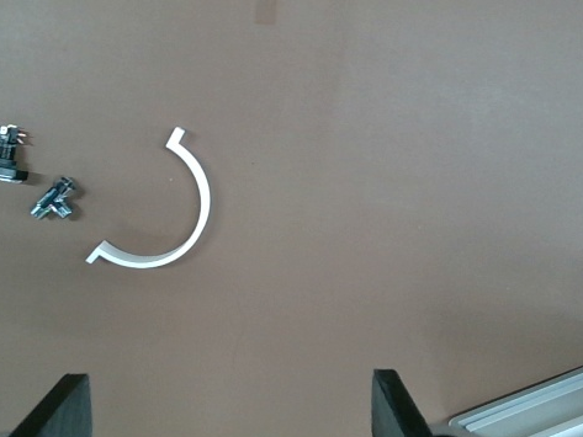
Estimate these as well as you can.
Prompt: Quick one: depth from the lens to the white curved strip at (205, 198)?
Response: 560 millimetres

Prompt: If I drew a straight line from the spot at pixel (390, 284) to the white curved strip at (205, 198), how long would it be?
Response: 252 millimetres

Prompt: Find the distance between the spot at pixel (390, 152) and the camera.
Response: 574 millimetres

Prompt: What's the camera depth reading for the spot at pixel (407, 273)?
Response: 604 millimetres

